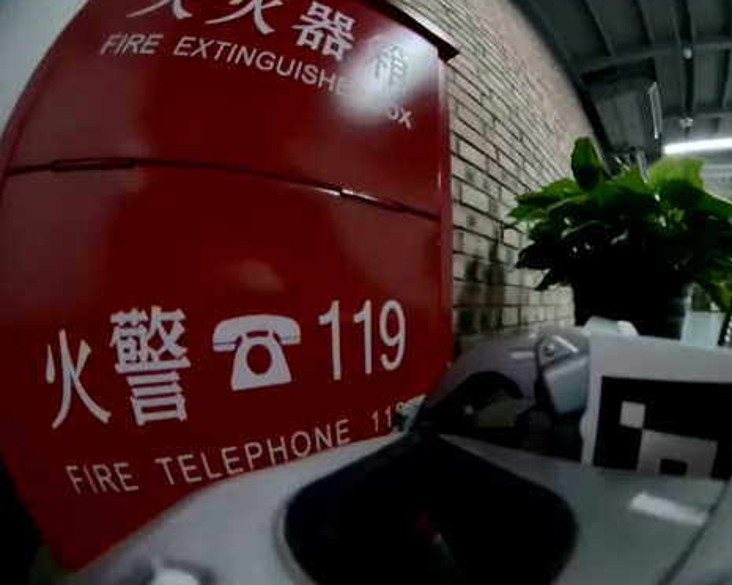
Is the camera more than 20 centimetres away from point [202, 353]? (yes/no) No
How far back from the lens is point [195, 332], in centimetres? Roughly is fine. 11 centimetres
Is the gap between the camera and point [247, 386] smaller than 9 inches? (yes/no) Yes
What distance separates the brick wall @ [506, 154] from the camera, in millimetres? 622 millimetres
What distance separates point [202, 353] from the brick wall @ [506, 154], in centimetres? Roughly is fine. 87 centimetres
